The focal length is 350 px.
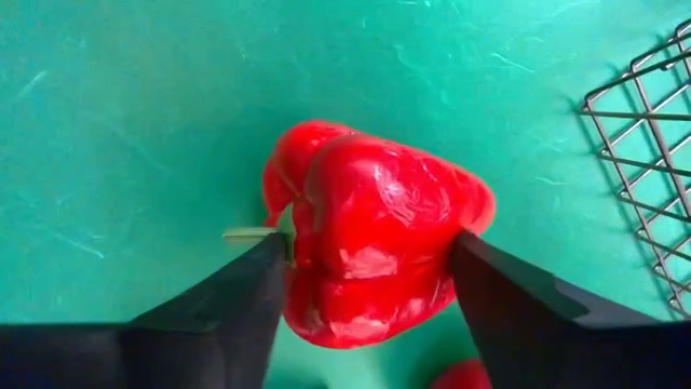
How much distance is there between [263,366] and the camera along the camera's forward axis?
84mm

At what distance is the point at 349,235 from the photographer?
0.293 feet

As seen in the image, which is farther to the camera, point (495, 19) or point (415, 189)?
point (495, 19)

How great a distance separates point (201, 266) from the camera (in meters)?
0.147

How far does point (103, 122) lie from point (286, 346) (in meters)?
0.120

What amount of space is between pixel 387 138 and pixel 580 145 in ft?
0.330

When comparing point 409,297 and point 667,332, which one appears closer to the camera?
point 667,332

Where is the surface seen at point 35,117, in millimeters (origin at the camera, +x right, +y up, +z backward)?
(-111, 28, -126)

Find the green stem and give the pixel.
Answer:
[251, 232]

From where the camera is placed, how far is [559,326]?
6.1 centimetres

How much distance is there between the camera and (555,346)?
0.203ft

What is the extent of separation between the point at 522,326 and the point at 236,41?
0.431ft

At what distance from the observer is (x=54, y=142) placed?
12.8 cm

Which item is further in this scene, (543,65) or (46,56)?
(543,65)

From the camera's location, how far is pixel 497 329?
0.264 feet

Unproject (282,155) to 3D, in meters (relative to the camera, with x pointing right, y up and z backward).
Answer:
(-0.019, 0.012, -0.110)

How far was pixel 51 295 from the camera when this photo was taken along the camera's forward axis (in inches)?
5.41

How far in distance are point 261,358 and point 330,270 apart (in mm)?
26
